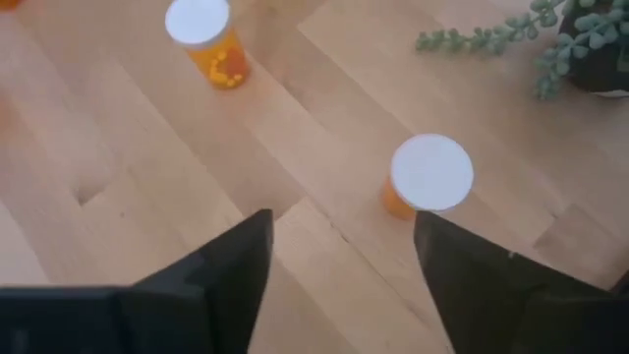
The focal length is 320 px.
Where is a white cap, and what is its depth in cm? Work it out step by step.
Location: (430, 166)
Edge pixels: (391, 172), (473, 172)
Apparent span = 473 - 391 = 82 px
Physical span ≈ 4.3 cm
Depth = focal length × physical span / apparent span = 320 × 4.3 / 82 = 16.8 cm
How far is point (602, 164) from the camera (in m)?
0.229
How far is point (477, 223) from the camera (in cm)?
22.3
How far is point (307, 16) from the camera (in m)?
0.291
